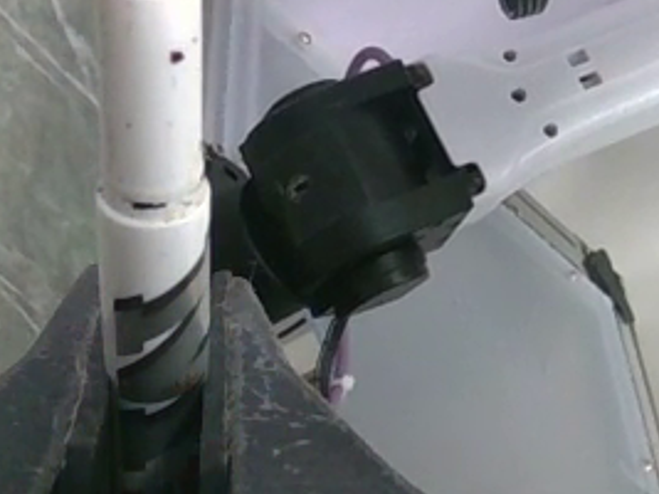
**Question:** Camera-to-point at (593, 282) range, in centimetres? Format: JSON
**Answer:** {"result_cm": 97.0}

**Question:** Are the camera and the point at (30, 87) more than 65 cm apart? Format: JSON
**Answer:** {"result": false}

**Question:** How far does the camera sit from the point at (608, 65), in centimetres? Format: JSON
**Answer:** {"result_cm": 43.2}

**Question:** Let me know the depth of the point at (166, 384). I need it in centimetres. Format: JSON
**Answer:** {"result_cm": 10.3}

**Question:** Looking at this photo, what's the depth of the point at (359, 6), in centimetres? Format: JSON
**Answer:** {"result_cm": 74.1}

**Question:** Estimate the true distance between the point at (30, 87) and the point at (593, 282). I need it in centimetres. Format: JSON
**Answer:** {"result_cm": 61.6}

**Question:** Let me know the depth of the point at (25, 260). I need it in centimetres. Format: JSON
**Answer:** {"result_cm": 43.8}

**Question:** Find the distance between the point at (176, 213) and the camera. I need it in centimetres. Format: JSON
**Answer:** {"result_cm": 8.9}

